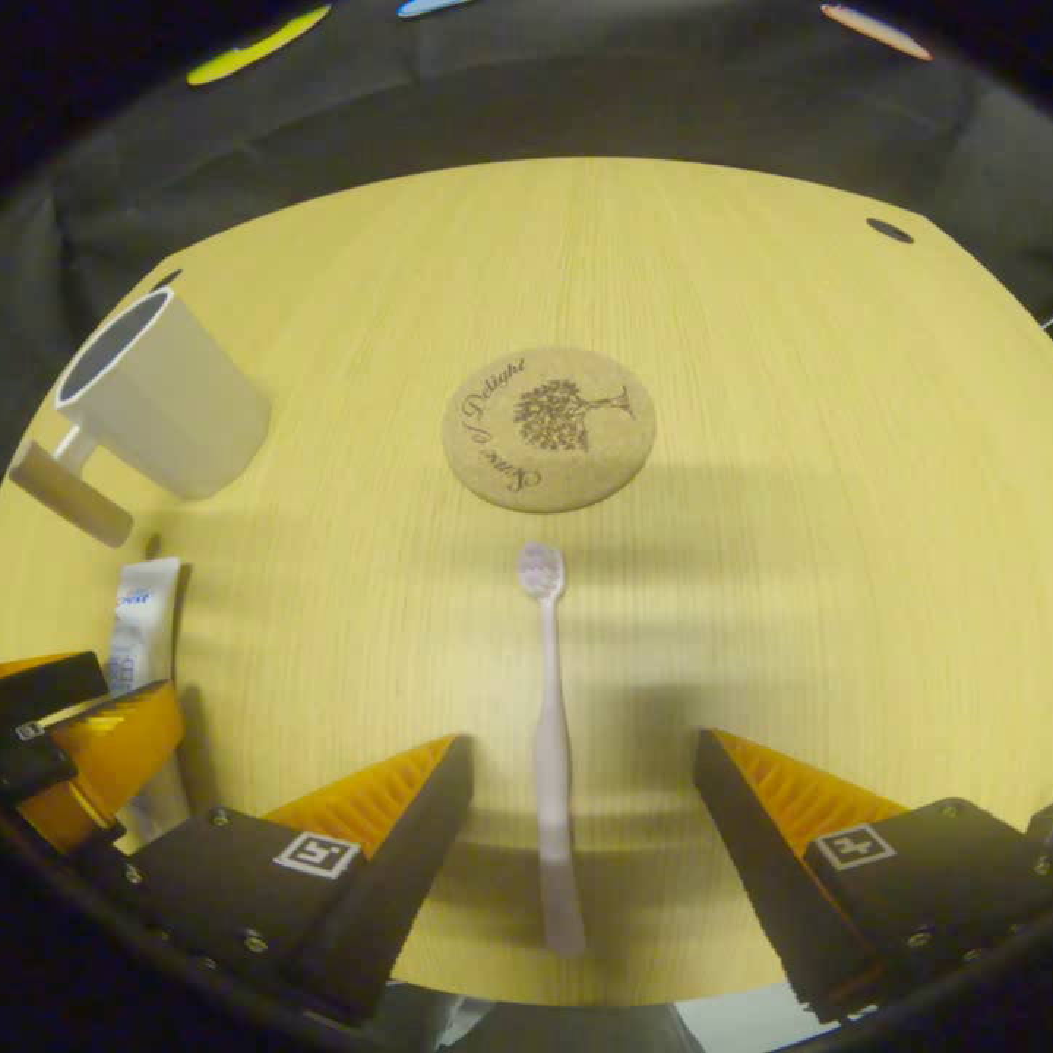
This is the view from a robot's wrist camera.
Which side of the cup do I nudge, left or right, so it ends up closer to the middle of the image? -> Left
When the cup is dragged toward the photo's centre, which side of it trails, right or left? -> Left
